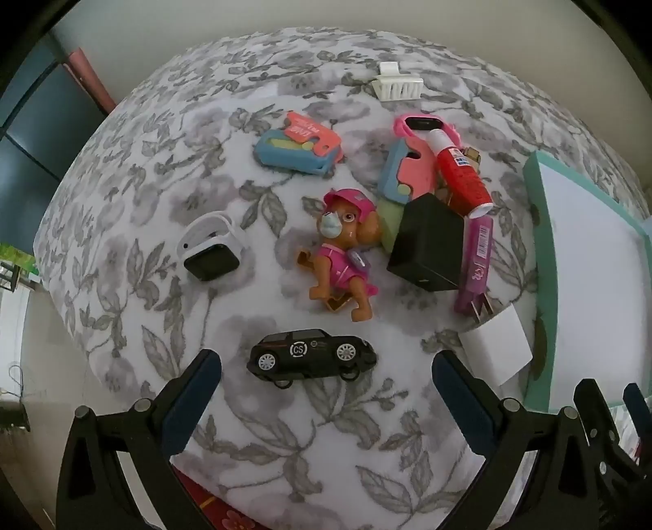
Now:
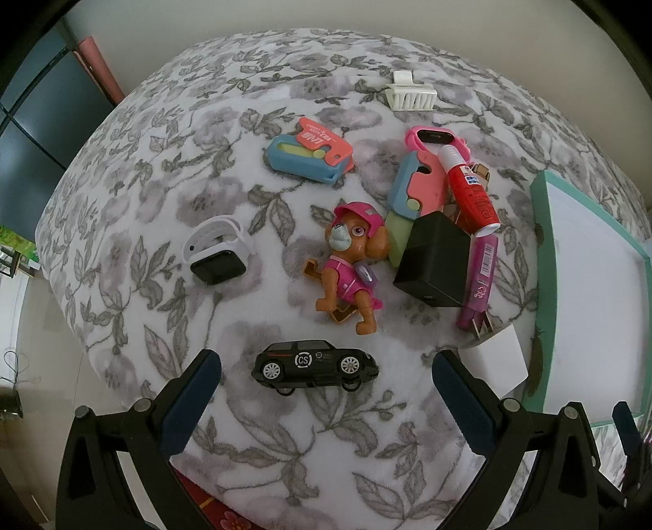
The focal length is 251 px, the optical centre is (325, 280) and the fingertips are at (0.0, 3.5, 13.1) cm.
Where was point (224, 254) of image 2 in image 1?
[217, 248]
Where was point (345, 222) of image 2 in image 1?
[335, 209]
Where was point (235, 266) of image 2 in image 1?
[229, 260]
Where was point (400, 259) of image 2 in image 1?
[393, 244]
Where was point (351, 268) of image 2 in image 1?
[344, 254]
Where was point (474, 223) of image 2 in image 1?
[466, 204]
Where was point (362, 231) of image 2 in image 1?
[352, 217]
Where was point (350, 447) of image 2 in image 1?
[352, 439]
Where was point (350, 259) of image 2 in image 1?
[342, 246]
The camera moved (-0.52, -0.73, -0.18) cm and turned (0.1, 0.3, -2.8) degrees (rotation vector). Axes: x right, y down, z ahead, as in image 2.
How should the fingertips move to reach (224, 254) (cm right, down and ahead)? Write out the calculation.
Match in image 1: (217, 248)
Lens distortion: too large to triangulate
Estimated depth ≈ 15.7 cm
Right of the camera ≈ -6.7 cm
Down from the camera ≈ -1.7 cm
Offset = (right, down, depth) - fingertips = (-6.7, -1.7, 15.7) - (0.0, 3.5, 13.1) = (-6.7, -5.2, 2.6) cm
Between the fingers? no
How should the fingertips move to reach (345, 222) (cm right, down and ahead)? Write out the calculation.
Match in image 1: (335, 209)
Lens distortion: small
With the camera's turn undone = (335, 209) rotated by (-0.1, -0.3, 2.8) degrees = (337, 210)
Shift in y = 210 - 222 = -12 px
Pixels from centre = 210 - 280 = -70 px
Depth = (focal length · move down - pixels from centre · move ahead) / shift = (251 · (-0.73) - (-70) · (-0.18)) / (-12) = (-183.23 - 12.6) / (-12) = -195.83 / (-12) = 16.3 cm
Right of the camera = (x - centre x) · depth / focal length = (345 - 325) · 16.3 / 251 = 1.3 cm
Down from the camera = (y - centre y) · depth / focal length = (222 - 280) · 16.3 / 251 = -3.8 cm
Offset = (right, down, depth) - fingertips = (1.3, -3.8, 16.3) - (0.0, 3.5, 13.1) = (1.3, -7.3, 3.2) cm
Between the fingers? no
